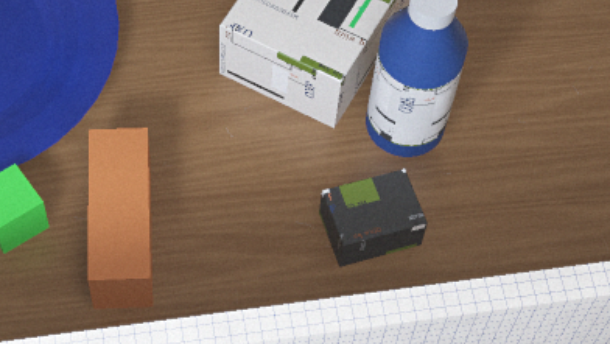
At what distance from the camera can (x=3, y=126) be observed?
96.0 cm

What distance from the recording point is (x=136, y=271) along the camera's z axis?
0.87 m

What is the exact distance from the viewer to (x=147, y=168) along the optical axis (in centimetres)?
90.7

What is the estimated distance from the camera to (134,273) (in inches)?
34.12

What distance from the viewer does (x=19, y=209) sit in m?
0.90

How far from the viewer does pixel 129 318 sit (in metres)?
0.90

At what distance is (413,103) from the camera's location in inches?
36.06

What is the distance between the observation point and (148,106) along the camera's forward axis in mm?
985
